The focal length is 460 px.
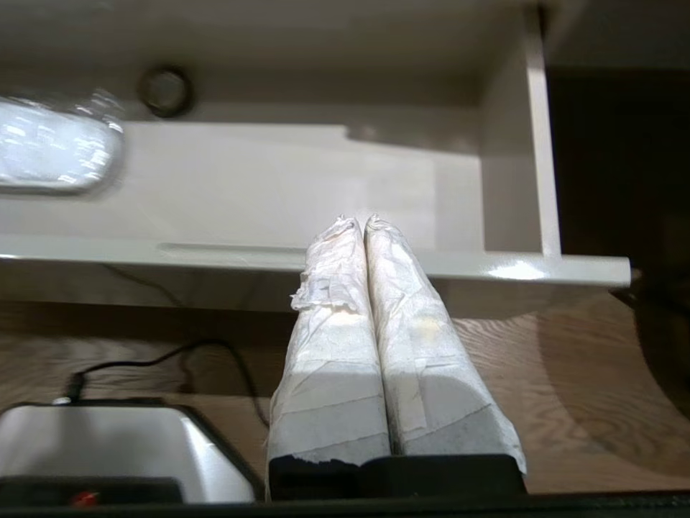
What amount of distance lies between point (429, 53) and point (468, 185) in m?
0.16

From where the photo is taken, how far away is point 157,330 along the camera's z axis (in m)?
0.92

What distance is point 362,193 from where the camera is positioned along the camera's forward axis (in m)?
0.59

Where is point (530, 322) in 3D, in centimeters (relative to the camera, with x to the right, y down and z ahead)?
(40.3, 13.8, 102.1)

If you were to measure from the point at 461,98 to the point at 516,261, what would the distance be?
0.32m

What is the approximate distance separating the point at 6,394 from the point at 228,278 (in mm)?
775

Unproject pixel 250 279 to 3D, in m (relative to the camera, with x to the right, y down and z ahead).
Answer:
(-0.085, 0.018, 0.411)

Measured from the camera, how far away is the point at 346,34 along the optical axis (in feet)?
1.68

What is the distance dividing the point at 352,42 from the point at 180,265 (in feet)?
1.06

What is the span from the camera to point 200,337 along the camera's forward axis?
91.7cm

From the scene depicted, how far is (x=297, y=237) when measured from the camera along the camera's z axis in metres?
0.58

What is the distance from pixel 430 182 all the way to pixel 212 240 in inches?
11.16

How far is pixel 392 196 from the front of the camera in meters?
0.59

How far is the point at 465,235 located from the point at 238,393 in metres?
0.57

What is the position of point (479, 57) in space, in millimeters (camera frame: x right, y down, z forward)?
(155, -233, 543)

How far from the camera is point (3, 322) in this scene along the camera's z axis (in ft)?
2.99

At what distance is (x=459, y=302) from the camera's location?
42.7 centimetres

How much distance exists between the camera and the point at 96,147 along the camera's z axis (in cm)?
57.7
